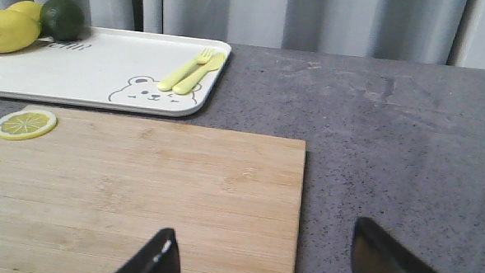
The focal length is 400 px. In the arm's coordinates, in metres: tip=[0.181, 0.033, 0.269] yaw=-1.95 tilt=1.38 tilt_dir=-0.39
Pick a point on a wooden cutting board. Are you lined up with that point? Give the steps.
Wooden cutting board: at (90, 188)
Where the gripper would land if lowered vertically: below the picture
Gap right in the picture ≈ -0.150 m
Gap up in the picture ≈ 0.200 m
Picture right, in the arm's axes = (cos(yaw), sin(yaw)) = (cos(-1.95), sin(-1.95)) = (-0.370, -0.929)
Picture up, in the arm's axes = (-sin(yaw), cos(yaw)) = (0.929, -0.370)
Move = gap right × picture right + gap up × picture up = -0.150 × (-0.370, -0.929) + 0.200 × (0.929, -0.370) = (0.241, 0.065) m
New position = tip + move = (0.181, 0.033) + (0.241, 0.065) = (0.422, 0.098) m
Length of the move = √(0.241² + 0.065²) = 0.250 m
Lined up (within 0.02 m)? 0.250 ≥ 0.02, so no
